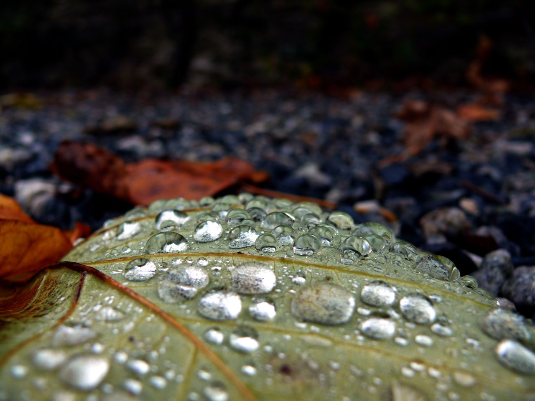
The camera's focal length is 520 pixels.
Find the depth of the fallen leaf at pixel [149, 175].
Approximately 13.6cm
